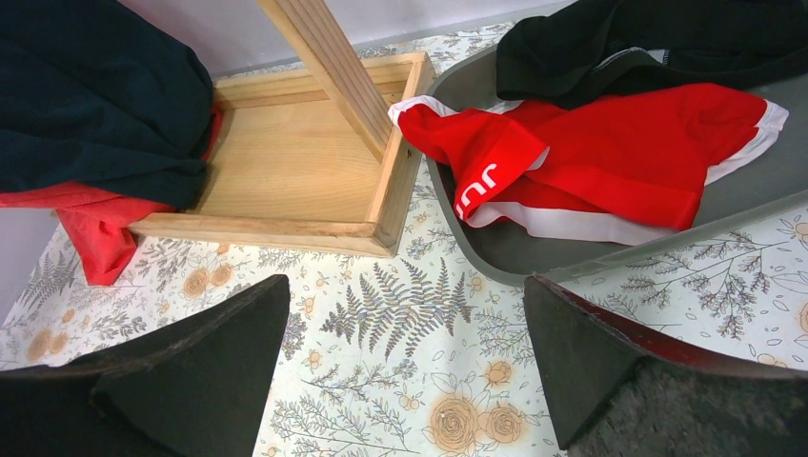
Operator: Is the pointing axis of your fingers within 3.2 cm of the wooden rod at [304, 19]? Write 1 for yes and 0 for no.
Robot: 0
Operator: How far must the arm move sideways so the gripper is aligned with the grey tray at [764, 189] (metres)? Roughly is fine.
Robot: right: 0.29 m
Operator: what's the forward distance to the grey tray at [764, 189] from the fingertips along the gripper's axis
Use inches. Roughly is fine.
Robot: 6 in
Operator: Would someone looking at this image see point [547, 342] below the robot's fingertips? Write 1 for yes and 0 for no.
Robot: 1
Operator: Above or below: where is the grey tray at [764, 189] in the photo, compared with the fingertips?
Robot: above
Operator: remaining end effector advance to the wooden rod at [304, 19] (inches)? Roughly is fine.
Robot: 9 in
